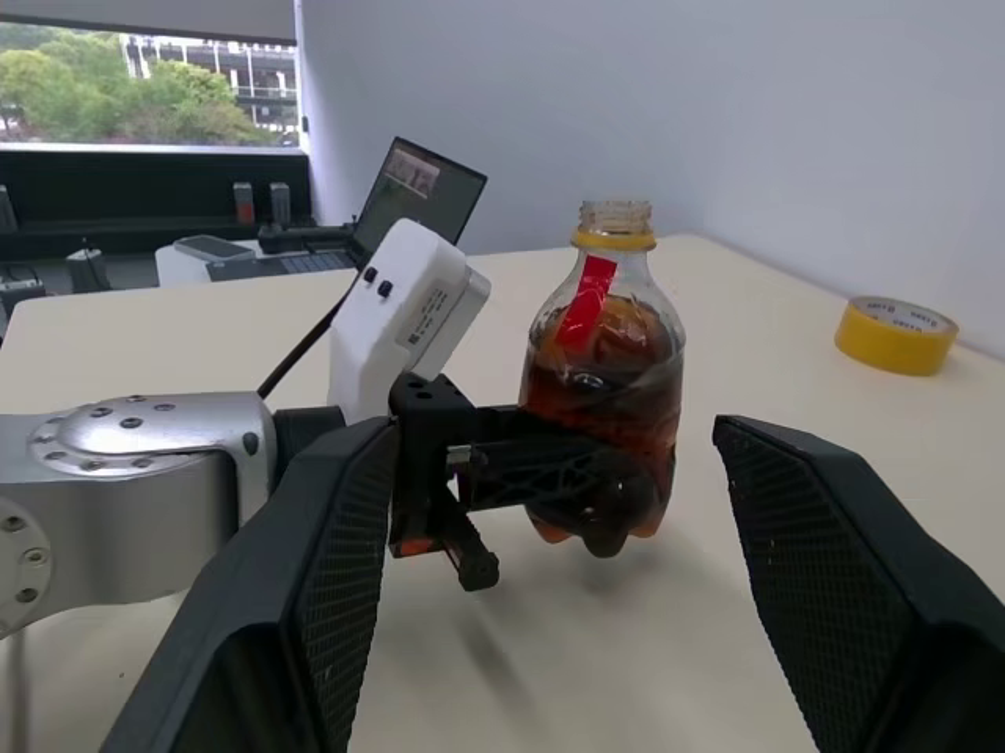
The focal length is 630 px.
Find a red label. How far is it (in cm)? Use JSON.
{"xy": [584, 300], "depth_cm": 24.7}
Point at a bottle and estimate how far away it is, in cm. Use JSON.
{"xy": [602, 402], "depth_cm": 24.4}
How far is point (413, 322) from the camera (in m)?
0.198
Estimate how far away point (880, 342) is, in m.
0.569
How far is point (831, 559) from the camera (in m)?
0.071
